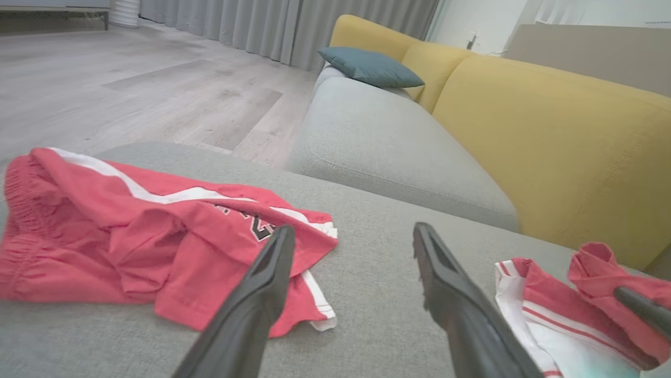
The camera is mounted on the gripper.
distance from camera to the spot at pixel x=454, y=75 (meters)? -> 1.474
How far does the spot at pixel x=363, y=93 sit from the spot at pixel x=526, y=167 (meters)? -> 0.687
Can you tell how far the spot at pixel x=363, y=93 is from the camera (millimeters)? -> 1235
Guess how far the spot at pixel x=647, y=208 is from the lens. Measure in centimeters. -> 57.4
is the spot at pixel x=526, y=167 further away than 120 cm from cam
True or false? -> False.
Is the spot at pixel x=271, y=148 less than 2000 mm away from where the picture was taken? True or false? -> True.
